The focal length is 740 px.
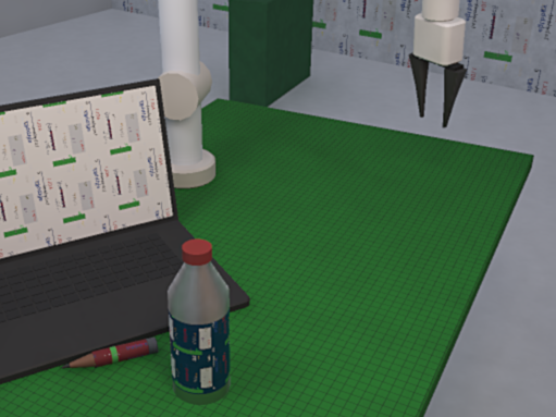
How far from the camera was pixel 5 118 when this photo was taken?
3.158 feet

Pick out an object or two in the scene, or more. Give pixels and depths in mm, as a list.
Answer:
- marker (116, 354): 840 mm
- laptop (51, 227): 1027 mm
- bottle (199, 328): 748 mm

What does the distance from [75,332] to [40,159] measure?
0.861ft

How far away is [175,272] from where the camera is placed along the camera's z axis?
0.997 metres

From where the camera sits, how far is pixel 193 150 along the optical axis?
1.235 meters

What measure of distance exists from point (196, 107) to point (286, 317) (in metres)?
0.404

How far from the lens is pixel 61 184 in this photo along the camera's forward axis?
102.1 centimetres

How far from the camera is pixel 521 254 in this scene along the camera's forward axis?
239.1 centimetres

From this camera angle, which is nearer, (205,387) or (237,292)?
(205,387)

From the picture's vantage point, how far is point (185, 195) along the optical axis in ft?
4.011

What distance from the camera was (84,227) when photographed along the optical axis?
1051 mm

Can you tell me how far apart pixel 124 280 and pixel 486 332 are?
132.2 centimetres

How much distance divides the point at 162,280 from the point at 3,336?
217 millimetres

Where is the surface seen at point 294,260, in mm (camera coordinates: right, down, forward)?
(22, 74, 1055)

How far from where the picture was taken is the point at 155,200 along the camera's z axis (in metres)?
1.099

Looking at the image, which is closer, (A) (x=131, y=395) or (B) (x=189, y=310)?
(B) (x=189, y=310)

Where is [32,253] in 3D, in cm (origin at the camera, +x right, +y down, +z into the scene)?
(-34.7, 6.3, 102.1)
